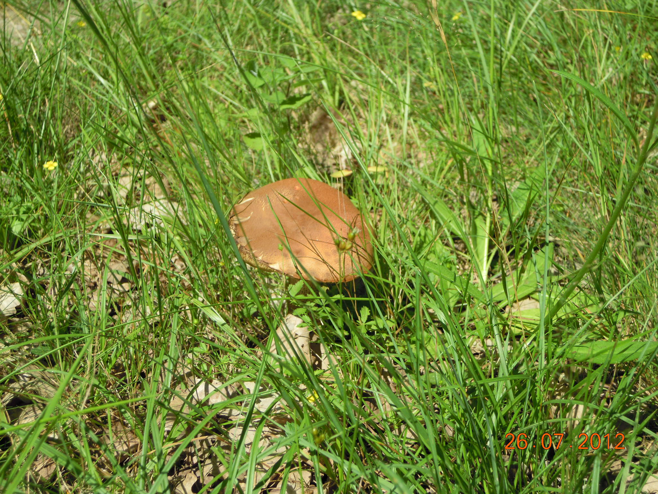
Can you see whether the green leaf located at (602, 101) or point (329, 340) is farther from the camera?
point (329, 340)

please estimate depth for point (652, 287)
about 0.701 metres

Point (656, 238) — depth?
about 0.746 metres

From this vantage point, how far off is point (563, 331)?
about 0.661 metres

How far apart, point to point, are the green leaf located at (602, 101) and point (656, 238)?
about 0.311 metres

